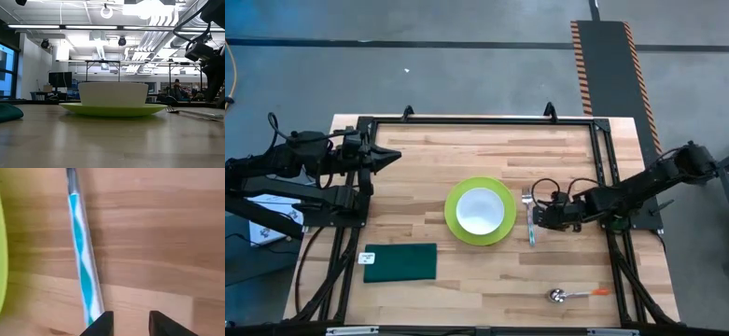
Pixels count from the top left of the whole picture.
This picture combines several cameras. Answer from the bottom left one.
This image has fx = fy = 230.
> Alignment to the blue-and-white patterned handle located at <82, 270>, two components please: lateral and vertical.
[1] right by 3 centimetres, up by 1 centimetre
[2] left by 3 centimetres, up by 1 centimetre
2
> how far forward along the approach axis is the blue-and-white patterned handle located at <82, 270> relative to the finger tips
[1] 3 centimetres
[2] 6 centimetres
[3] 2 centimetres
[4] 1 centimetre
1
